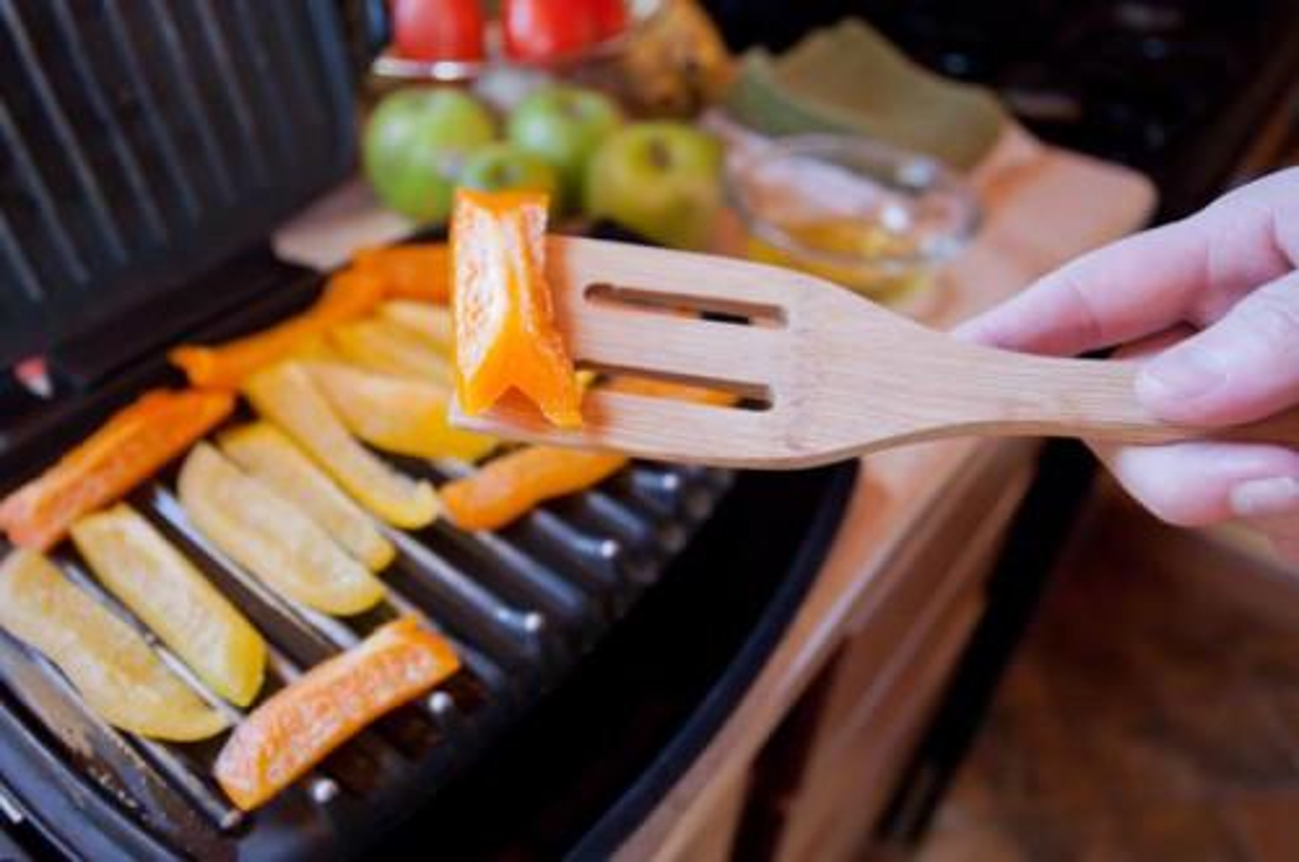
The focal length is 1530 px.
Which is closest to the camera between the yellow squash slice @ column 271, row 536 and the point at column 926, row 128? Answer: The yellow squash slice @ column 271, row 536 is nearer.
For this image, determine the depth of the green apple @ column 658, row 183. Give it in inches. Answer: Around 28.8 inches.
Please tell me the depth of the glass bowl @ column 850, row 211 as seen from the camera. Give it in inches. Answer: It's 31.9 inches away.
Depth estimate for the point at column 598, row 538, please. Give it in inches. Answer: Around 22.6 inches.
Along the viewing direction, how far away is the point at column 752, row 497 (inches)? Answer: The depth is 25.2 inches.
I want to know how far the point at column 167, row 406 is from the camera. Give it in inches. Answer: 23.5 inches.
